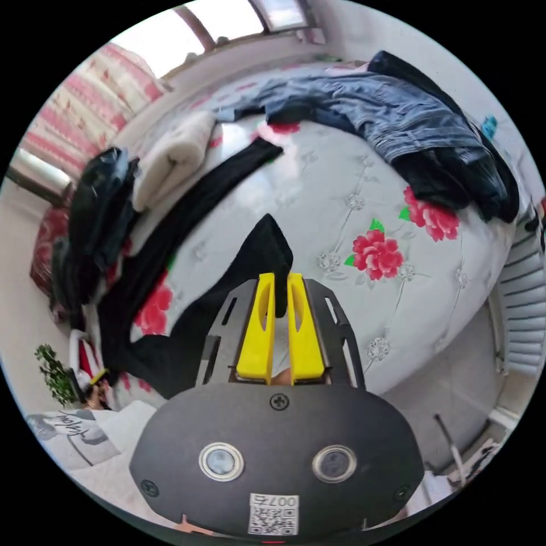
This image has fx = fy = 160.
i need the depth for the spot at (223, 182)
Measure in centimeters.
32.3 centimeters
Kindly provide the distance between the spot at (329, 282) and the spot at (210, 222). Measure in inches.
10.3 inches
